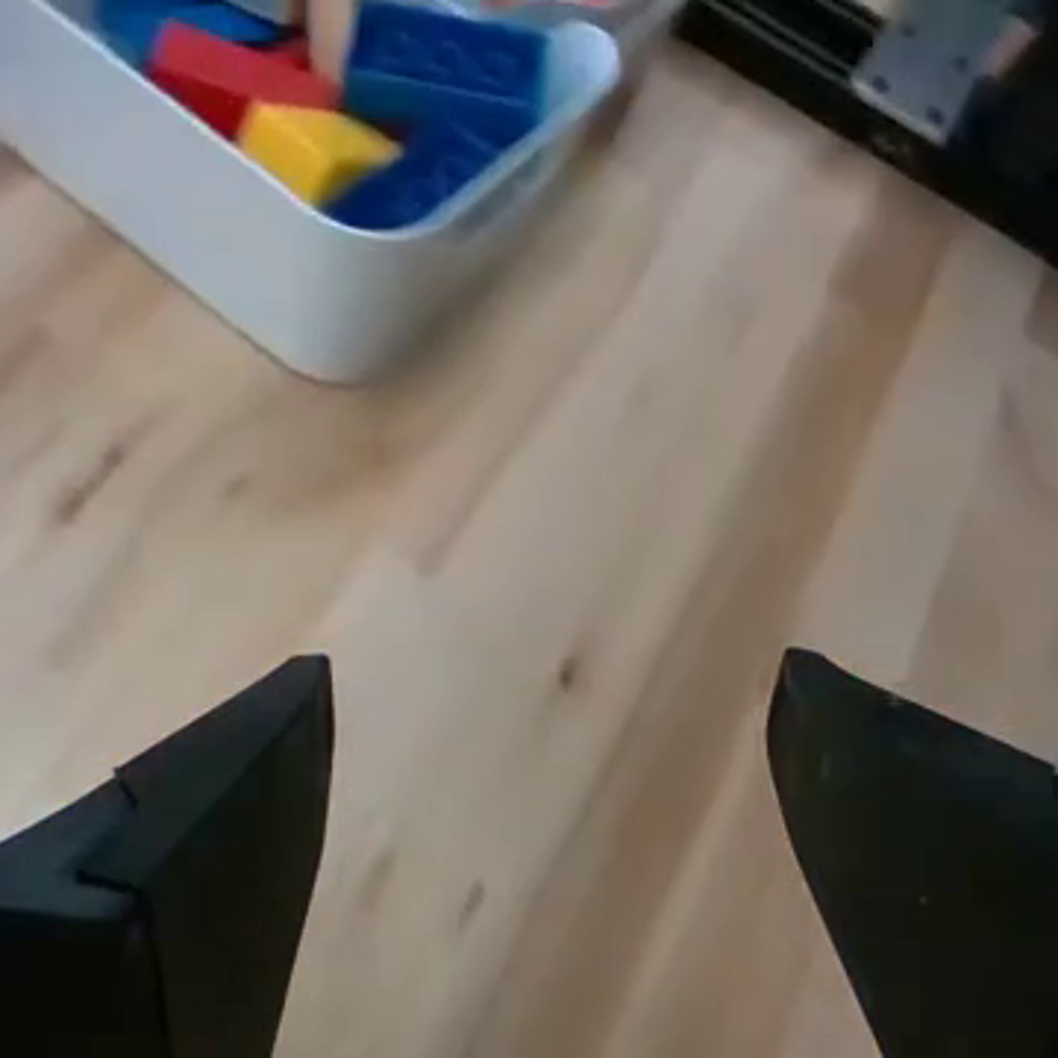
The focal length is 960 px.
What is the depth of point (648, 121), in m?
0.427
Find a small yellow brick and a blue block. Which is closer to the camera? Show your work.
Small yellow brick: pixel (310, 145), depth ~ 27.1 cm
Blue block: pixel (439, 69), depth ~ 30.7 cm
Depths: 27.1 < 30.7
Closer: small yellow brick
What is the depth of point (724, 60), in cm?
45.9
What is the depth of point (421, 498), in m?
0.312
